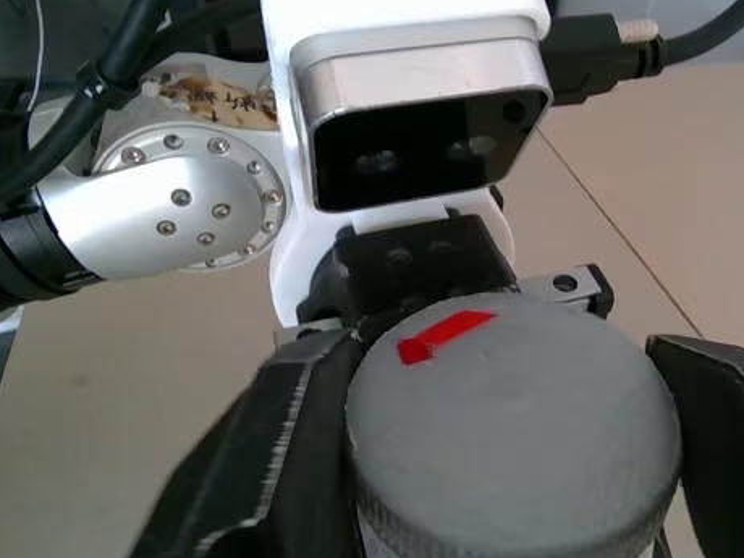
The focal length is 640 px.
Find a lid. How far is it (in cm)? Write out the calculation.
Location: (516, 453)
Endpoints: (357, 467), (677, 421)
Size in the image = sqrt((677 - 357)^2 + (467 - 421)^2) = 323 px
Physical size: about 4.4 cm
Distance = focal length * physical size / size in the image = 640 * 4.4 / 323 = 8.7 cm
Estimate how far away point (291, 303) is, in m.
0.165
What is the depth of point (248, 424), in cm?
7.0
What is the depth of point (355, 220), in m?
0.151
